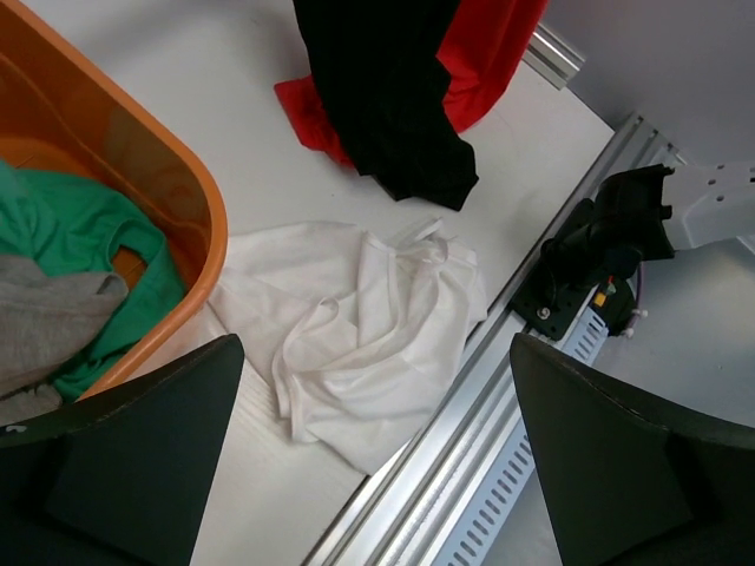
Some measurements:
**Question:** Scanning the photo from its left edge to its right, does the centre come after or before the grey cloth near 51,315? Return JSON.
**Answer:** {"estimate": "after"}

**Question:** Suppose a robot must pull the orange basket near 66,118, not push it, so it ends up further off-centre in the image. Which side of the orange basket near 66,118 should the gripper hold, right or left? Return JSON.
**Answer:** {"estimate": "left"}

